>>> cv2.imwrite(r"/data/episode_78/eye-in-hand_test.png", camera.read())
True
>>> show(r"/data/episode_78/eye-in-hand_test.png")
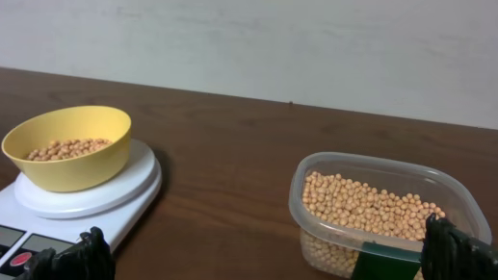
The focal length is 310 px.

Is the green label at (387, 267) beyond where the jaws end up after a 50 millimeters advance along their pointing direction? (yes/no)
Yes.
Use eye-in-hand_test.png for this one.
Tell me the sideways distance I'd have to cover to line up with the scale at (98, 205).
155 millimeters to the left.
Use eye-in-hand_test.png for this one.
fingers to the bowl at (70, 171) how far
253 millimeters.
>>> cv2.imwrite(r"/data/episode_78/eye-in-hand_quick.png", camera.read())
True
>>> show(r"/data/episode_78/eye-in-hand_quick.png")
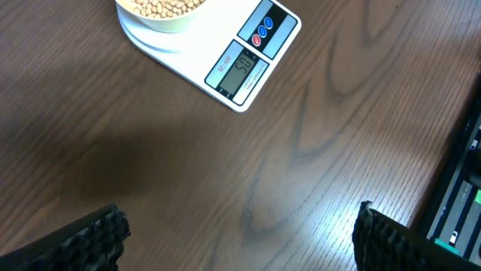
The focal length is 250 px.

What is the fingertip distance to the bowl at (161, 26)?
243 millimeters.
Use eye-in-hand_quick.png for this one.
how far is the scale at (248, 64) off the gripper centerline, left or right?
8 millimeters to the right.
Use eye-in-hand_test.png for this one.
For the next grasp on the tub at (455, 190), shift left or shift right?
Right.
